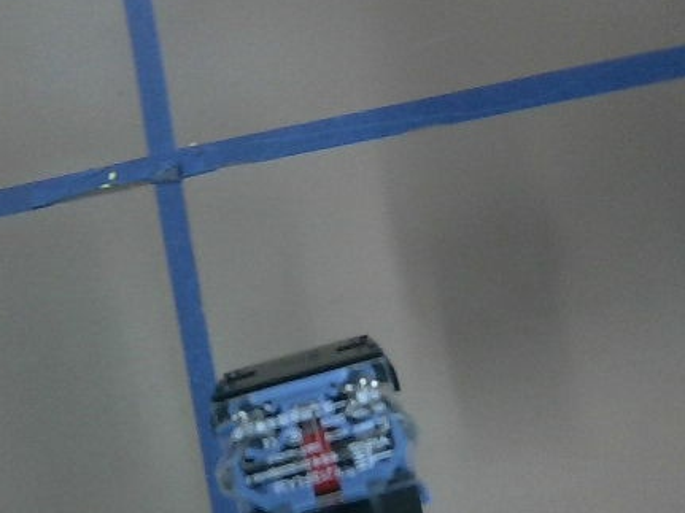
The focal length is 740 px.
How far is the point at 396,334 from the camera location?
249 millimetres

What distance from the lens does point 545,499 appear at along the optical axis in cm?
24.4

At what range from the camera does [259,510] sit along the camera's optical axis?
0.442ft

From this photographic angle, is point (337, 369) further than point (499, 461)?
No

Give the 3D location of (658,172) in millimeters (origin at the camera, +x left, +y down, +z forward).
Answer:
(-100, -26, 245)

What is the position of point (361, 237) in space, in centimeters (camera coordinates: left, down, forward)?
(-0.6, -0.6, 25.1)

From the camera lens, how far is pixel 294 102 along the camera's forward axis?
254 mm

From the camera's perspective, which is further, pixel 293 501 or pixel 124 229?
pixel 124 229

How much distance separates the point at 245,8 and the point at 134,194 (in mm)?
75

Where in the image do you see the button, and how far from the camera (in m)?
(312, 448), 0.136 m

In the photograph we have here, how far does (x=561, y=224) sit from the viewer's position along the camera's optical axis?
247 mm

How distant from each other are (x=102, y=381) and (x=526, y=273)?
0.496 ft

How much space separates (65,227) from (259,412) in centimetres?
15.2

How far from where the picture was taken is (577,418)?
24.5cm

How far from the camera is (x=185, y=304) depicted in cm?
25.5

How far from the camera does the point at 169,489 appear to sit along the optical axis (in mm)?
253

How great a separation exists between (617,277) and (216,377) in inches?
5.37
